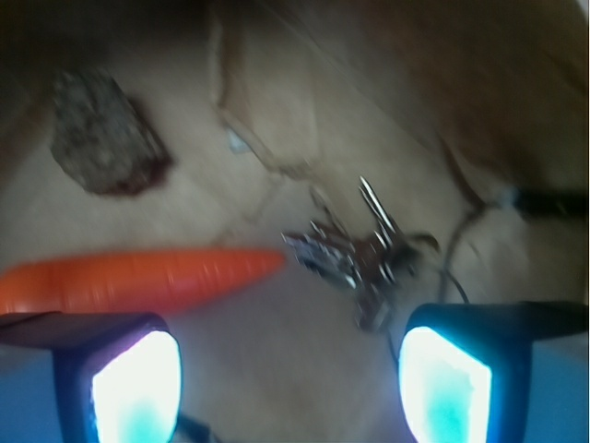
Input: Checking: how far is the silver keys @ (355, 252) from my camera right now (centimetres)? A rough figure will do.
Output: 13 centimetres or so.
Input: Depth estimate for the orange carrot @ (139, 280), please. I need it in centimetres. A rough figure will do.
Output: 10 centimetres.
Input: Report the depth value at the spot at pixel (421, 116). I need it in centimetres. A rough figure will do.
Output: Approximately 14 centimetres.
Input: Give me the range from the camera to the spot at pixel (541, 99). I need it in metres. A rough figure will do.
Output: Its depth is about 0.10 metres.
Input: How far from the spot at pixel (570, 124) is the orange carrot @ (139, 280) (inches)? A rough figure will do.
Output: Around 6 inches, point to point.
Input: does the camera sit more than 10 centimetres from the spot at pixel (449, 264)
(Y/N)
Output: Y.
